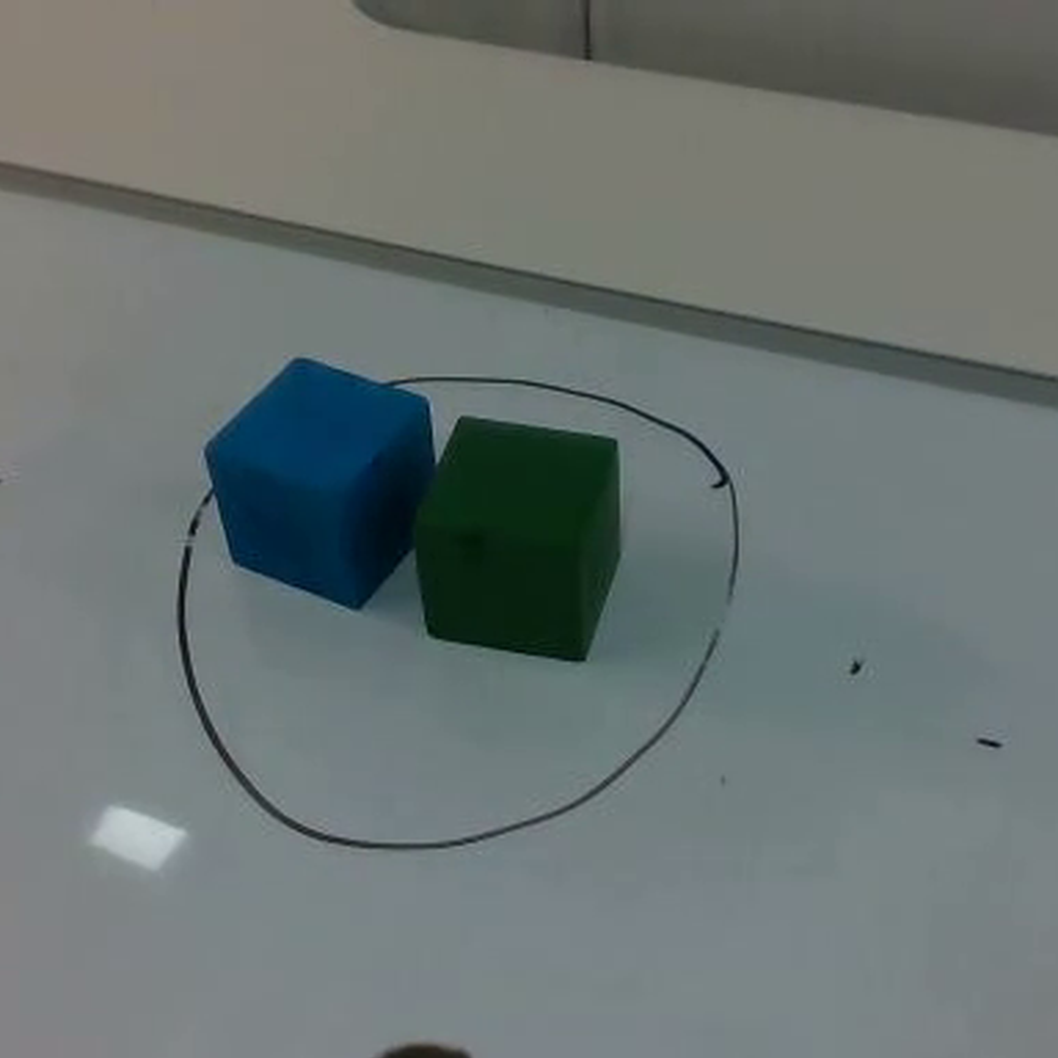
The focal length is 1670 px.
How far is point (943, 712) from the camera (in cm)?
48.3
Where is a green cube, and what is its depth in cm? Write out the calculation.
Pixel: (522, 516)
Edge pixels: (501, 649), (533, 428)
Apparent span = sqrt((533 - 501)**2 + (649 - 428)**2) = 223 px
Real span ~ 6.6 cm
Distance = focal length * real span / apparent span = 1670 * 6.6 / 223 = 49.4 cm
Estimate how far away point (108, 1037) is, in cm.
42.5
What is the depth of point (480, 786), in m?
0.47
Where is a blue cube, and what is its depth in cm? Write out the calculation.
Pixel: (318, 469)
Edge pixels: (280, 581), (349, 374)
Apparent span = sqrt((349 - 280)**2 + (581 - 374)**2) = 218 px
Real span ~ 6.7 cm
Distance = focal length * real span / apparent span = 1670 * 6.7 / 218 = 51.3 cm
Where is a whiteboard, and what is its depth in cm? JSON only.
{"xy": [852, 1018], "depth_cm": 41.9}
